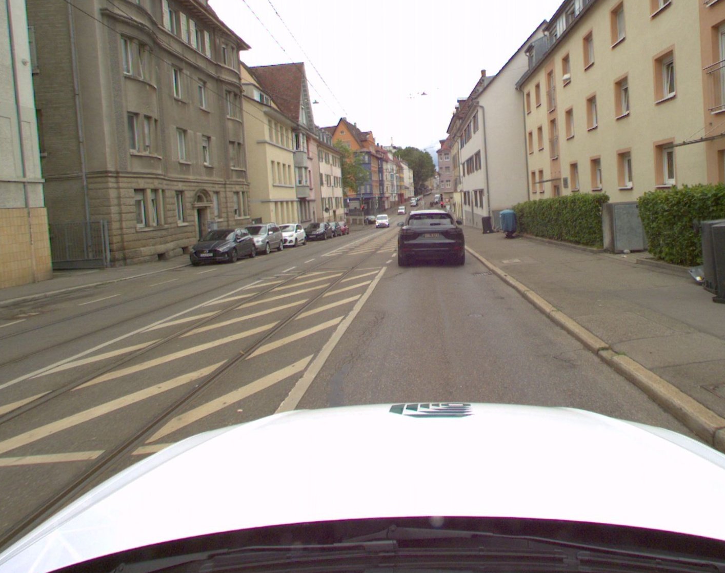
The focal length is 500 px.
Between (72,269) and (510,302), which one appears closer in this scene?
(510,302)

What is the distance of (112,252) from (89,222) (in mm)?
1400

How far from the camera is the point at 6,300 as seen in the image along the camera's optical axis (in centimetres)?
1317

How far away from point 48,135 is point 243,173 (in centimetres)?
1417

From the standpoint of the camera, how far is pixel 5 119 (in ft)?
50.1

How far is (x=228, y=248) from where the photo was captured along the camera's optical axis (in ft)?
70.8

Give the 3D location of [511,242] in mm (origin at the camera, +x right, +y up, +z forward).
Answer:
(6273, 1798, 20071)

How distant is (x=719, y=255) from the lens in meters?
5.78

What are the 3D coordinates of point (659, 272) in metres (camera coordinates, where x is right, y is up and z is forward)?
(5.55, 0.23, 8.72)

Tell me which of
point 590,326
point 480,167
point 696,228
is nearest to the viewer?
point 590,326

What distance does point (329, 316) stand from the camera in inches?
307

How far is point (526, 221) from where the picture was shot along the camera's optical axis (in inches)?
885

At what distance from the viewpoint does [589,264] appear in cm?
1092

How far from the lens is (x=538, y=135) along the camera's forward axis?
28779mm

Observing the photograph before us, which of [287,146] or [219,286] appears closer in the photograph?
[219,286]

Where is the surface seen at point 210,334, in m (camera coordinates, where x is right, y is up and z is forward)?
(-2.06, -0.62, 7.44)

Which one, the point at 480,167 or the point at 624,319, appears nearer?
the point at 624,319

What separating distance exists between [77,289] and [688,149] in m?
17.5

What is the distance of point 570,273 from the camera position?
32.6 feet

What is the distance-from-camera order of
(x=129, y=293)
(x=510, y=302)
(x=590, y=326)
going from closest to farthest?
(x=590, y=326), (x=510, y=302), (x=129, y=293)

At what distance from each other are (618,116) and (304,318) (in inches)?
594

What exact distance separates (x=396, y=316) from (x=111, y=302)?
760 centimetres

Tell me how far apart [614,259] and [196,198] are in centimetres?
2246
